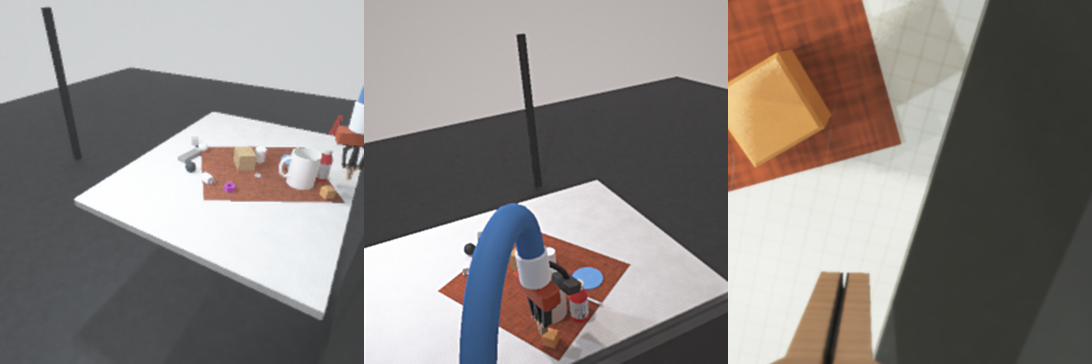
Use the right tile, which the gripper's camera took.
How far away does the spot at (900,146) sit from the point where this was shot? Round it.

20 centimetres

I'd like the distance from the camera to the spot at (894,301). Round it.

86 centimetres

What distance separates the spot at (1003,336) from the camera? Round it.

37 centimetres

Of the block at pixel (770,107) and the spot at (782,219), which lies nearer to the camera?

The block at pixel (770,107)

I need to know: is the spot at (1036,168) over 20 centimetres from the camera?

Yes

